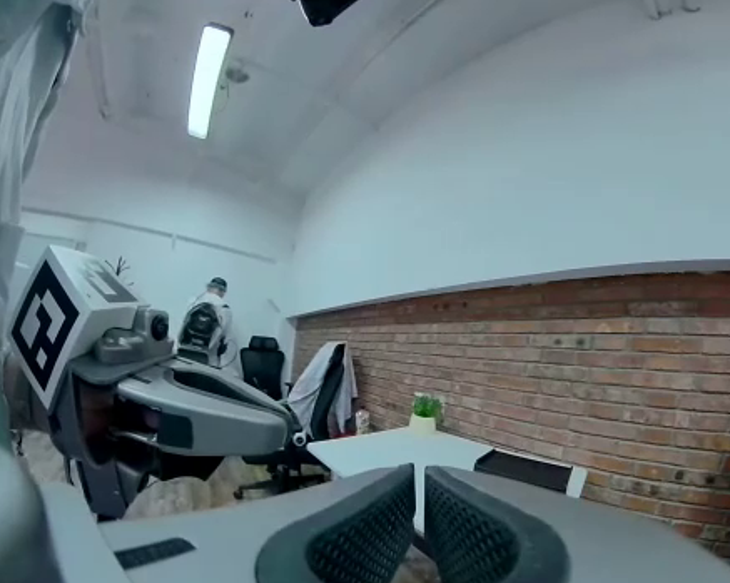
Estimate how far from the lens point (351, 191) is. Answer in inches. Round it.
94 in

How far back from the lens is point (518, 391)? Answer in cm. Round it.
83 cm

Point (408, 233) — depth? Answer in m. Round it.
1.48 m

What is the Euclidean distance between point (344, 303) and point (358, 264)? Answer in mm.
307 mm

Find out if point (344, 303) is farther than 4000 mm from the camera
no

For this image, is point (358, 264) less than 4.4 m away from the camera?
yes

